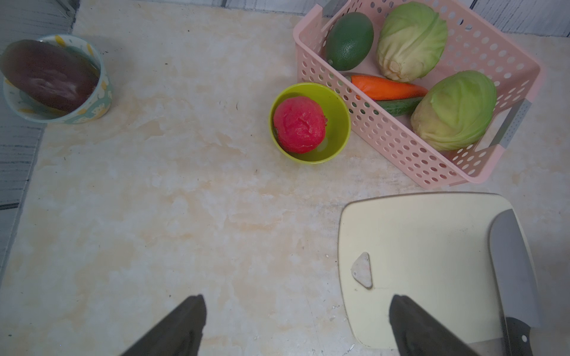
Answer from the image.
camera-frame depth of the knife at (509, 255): 11.6 in
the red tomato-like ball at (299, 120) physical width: 2.5 in
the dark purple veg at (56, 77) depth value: 9.6 in
